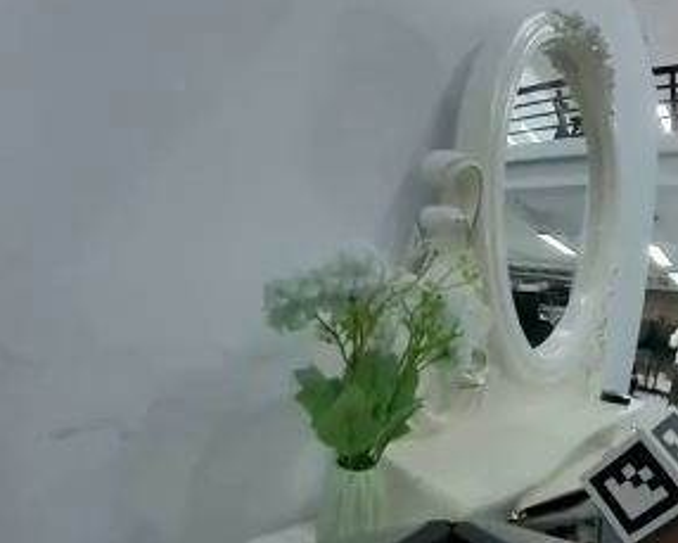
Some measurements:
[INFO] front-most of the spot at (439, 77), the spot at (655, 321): the spot at (439, 77)
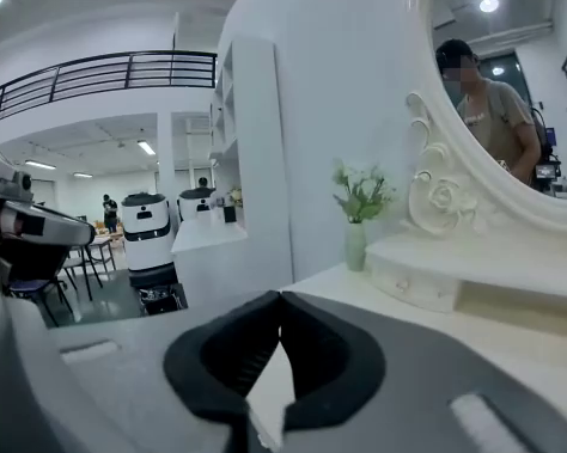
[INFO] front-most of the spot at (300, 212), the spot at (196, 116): the spot at (300, 212)
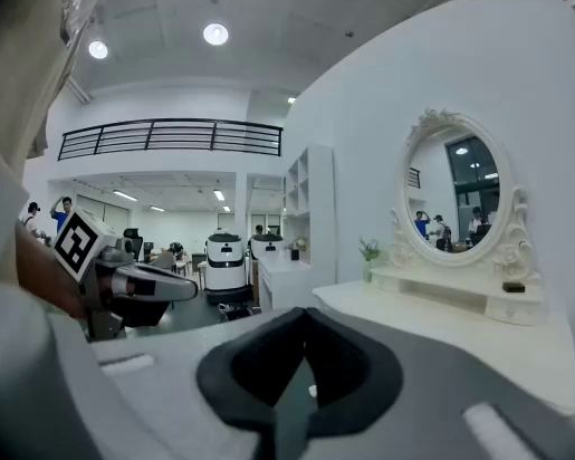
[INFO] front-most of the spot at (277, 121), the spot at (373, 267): the spot at (373, 267)
